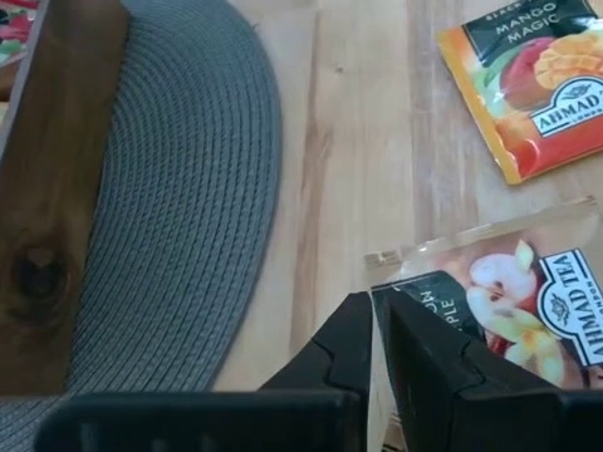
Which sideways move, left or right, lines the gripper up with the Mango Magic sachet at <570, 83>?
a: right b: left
a

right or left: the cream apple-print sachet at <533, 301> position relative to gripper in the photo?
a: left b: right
b

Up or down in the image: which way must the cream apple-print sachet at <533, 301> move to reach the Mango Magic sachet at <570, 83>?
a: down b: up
b

